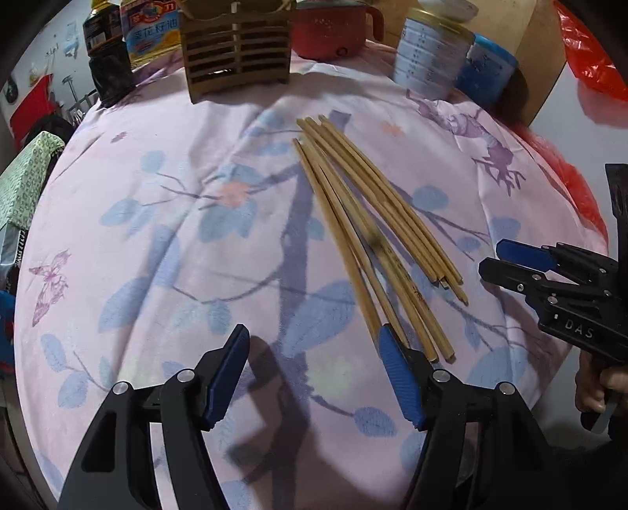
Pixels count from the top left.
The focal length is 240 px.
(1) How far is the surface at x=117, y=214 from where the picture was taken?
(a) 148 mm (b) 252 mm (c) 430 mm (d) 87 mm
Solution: a
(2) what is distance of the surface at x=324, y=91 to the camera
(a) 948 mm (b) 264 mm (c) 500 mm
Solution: b
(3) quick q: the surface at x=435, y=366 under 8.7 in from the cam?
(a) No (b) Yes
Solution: b
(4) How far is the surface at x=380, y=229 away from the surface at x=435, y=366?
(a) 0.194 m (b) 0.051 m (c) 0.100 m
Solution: c
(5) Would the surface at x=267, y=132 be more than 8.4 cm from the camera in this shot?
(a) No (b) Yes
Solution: b
